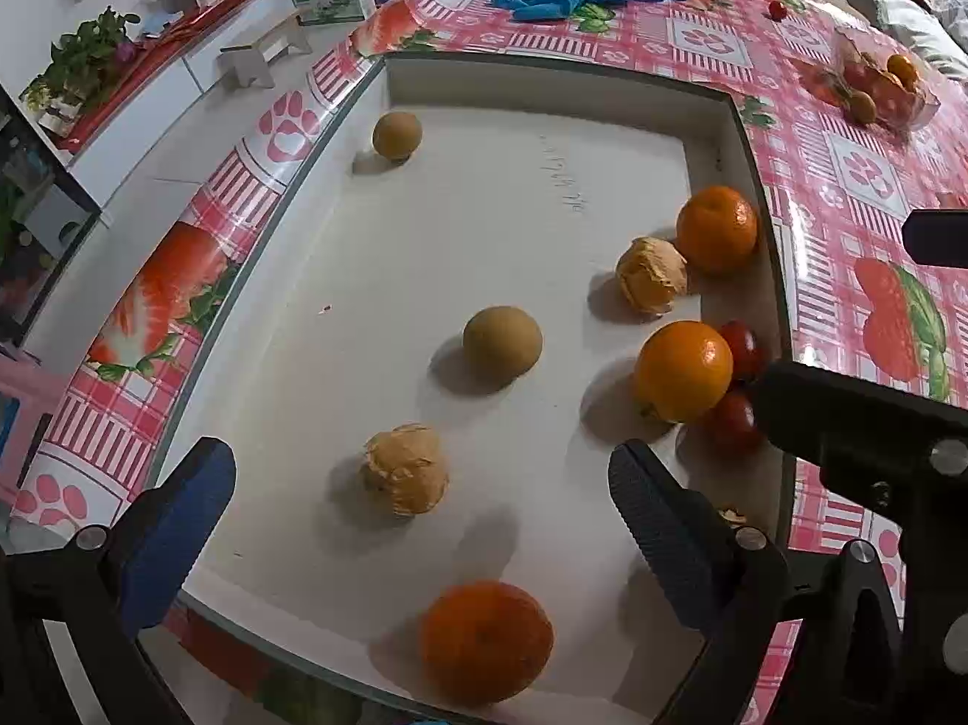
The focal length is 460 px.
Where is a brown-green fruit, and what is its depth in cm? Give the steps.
Position in the image: (500, 340)
Edge pixels: (475, 315), (529, 369)
Apparent span = sqrt((529 - 475)**2 + (369 - 315)**2) = 76 px
Actual span ~ 2.7 cm
Depth = focal length * actual span / apparent span = 460 * 2.7 / 76 = 16.3 cm
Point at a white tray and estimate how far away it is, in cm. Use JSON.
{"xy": [541, 164], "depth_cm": 22.0}
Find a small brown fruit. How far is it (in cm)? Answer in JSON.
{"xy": [398, 131], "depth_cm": 22.1}
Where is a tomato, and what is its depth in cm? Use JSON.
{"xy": [750, 357], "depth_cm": 13.3}
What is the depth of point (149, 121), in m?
1.19
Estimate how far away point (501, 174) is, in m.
0.22
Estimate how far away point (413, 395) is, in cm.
17.0
